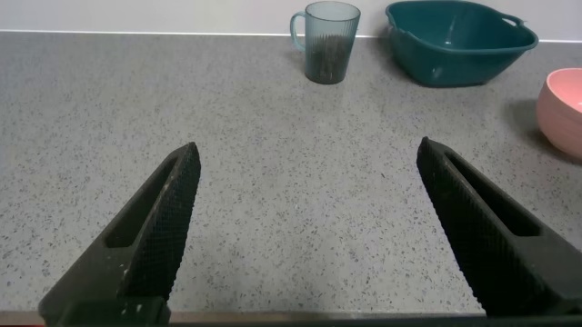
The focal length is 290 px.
Prompt: Looking at this photo, what's the depth of the spot at pixel x=488, y=250? Round it.
Response: 8 cm

Prompt: I want to know how far the spot at pixel x=263, y=94 is from the camera. Round it.
Response: 48 cm

Prompt: How distant is the spot at pixel x=371, y=64 from the spot at pixel x=551, y=109? Round it.
Response: 28 cm

Prompt: How far is the spot at pixel x=371, y=64 from where the picture was taken? Round it.
Response: 55 cm

Prompt: So how far away from us is the spot at pixel x=551, y=109 in this picture? Round it.
Response: 36 cm

Prompt: How far does the spot at pixel x=511, y=44 lie from the point of view of this shot? Round it.
Response: 48 cm

